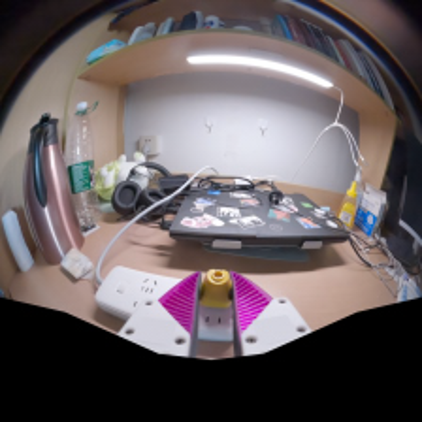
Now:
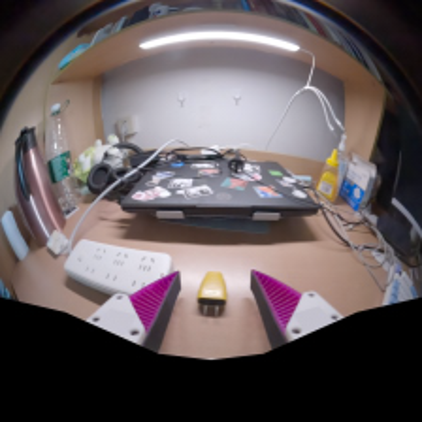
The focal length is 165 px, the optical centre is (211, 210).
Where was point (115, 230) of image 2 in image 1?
[154, 257]
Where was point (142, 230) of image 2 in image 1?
[187, 259]
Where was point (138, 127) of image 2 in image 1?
[161, 148]
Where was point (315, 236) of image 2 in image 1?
[343, 260]
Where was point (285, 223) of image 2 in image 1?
[321, 250]
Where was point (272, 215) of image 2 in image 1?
[316, 244]
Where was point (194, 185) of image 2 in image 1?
[244, 215]
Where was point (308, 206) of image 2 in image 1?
[341, 234]
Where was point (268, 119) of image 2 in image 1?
[290, 151]
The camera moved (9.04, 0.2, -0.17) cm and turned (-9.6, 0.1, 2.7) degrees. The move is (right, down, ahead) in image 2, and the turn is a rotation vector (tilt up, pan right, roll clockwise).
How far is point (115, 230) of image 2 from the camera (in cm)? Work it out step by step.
Match in image 1: (154, 257)
Lens distortion: too large to triangulate
Estimated depth ~ 28.4 cm
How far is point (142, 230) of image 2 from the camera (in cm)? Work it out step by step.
Match in image 1: (187, 259)
Lens distortion: too large to triangulate
Estimated depth ~ 28.8 cm
